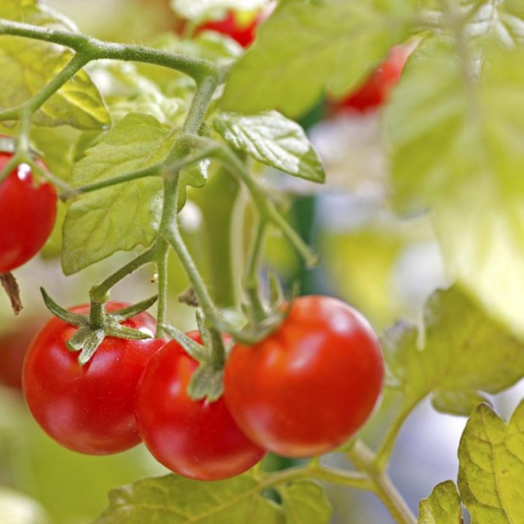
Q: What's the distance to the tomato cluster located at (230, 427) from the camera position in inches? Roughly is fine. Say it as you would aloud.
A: Ten inches
